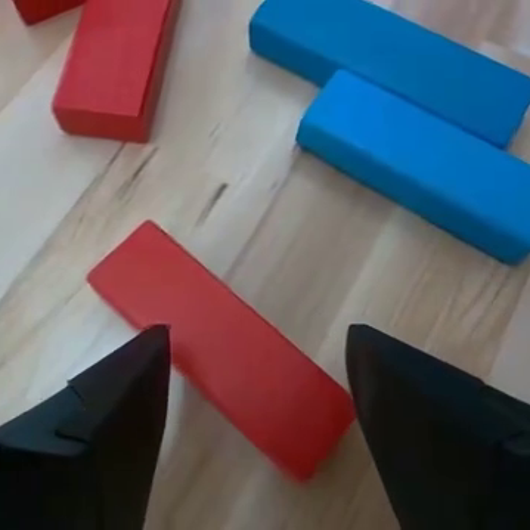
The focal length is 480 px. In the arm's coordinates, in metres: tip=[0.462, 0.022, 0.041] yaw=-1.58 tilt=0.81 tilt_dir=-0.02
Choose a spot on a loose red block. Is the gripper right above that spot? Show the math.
Loose red block: at (216, 344)
Spot straight below the gripper: (251, 368)
Gap right in the picture ~ -0.010 m
Gap up in the picture ~ 0.006 m
Picture right, in the arm's axes = (cos(yaw), sin(yaw)) = (cos(-1.58), sin(-1.58)) = (-0.009, -1.000)
Picture up, in the arm's axes = (-sin(yaw), cos(yaw)) = (1.000, -0.009)
Move = gap right * picture right + gap up * picture up = -0.010 * (-0.009, -1.000) + 0.006 * (1.000, -0.009) = (0.006, 0.010) m
Goal = tip + move = (0.462, 0.022) + (0.006, 0.010) = (0.468, 0.032) m
Length of the move = sqrt(0.006**2 + 0.010**2) = 0.012 m
Lined up (within 0.02 m)? 0.012 < 0.02, so yes
